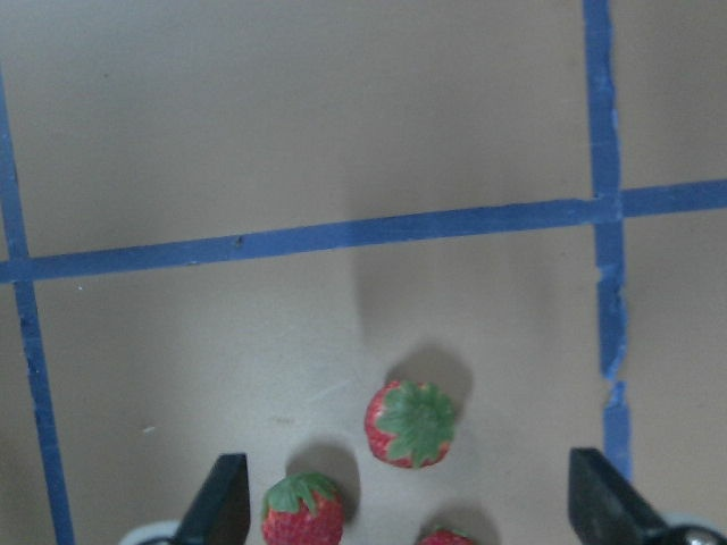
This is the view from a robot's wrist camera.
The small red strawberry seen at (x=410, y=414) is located 22 millimeters from the end effector's fingertips.
